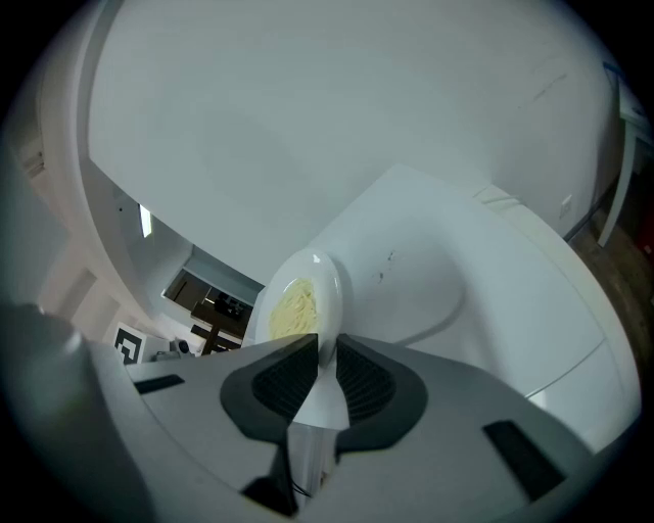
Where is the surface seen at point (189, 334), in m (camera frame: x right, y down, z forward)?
(-3.422, 1.836, 2.890)

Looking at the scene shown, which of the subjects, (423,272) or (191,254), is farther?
(191,254)

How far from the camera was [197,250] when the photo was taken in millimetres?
3233

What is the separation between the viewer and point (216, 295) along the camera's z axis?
3.741m

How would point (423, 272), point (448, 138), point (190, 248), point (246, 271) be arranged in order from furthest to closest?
point (190, 248) > point (246, 271) > point (448, 138) > point (423, 272)

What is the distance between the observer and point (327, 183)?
0.336m

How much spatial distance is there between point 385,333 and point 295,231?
391 mm

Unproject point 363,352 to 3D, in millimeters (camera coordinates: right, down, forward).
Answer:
(21, 52, 78)

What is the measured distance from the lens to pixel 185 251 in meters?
3.105

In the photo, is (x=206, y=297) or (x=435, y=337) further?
(x=206, y=297)

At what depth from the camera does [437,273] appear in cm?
9.1

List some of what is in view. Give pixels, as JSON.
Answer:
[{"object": "desk", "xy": [492, 305]}]

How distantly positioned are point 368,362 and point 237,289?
4851 mm

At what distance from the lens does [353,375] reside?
0.083 m

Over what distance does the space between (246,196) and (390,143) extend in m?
0.368

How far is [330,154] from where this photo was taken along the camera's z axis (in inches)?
11.46

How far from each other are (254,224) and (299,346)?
0.424 metres

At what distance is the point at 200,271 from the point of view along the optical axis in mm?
3473
